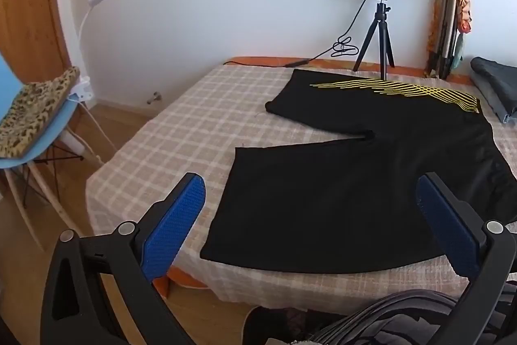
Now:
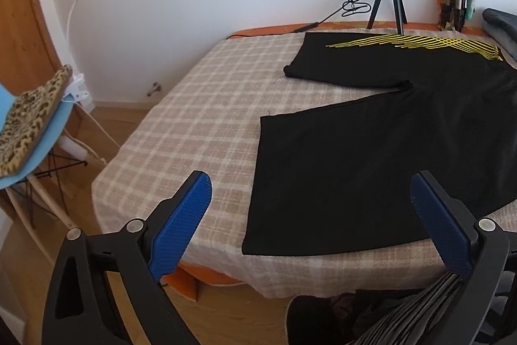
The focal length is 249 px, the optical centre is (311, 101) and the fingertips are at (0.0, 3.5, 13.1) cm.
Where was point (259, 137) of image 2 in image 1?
[232, 165]
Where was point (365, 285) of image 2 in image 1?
[299, 302]
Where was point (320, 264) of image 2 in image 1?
[260, 278]
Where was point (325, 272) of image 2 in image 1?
[263, 285]
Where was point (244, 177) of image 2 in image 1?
[213, 197]
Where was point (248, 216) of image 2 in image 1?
[209, 229]
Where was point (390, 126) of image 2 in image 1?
[346, 170]
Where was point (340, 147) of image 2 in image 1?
[297, 184]
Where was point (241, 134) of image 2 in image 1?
[218, 160]
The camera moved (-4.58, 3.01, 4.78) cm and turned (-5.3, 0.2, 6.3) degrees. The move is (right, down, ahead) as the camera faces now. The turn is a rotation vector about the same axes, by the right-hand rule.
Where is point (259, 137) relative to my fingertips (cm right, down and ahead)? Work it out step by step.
Match in image 1: (232, 165)
Lens distortion: too large to triangulate
Depth by eye ≈ 33.2 cm
Right of the camera = (x - centre x) × depth / focal length = (259 - 311) × 33.2 / 249 = -6.9 cm
Down from the camera = (y - centre y) × depth / focal length = (137 - 101) × 33.2 / 249 = 4.8 cm
From the fingertips = (right, down, depth) - fingertips = (-6.9, 4.8, 33.2) - (0.0, 3.5, 13.1) = (-6.9, 1.3, 20.1) cm
Would the fingertips close on that exact spot? no
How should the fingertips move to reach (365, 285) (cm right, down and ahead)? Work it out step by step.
Match in image 1: (299, 302)
Lens distortion: too large to triangulate
Depth by eye ≈ 20.6 cm
Right of the camera ≈ 5.7 cm
Down from the camera ≈ 19.3 cm
From the fingertips = (right, down, depth) - fingertips = (5.7, 19.3, 20.6) - (0.0, 3.5, 13.1) = (5.7, 15.8, 7.5) cm
Would the fingertips close on that exact spot? no
